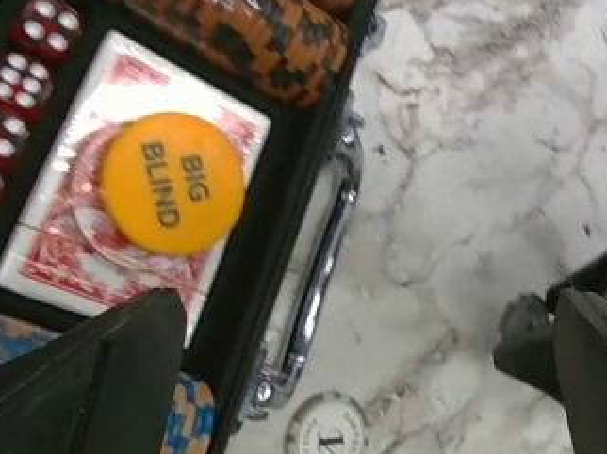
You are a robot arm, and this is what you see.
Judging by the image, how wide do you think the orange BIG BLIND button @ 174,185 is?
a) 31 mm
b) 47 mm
b
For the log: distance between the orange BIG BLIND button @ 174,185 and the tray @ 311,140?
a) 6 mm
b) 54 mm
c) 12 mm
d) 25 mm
b
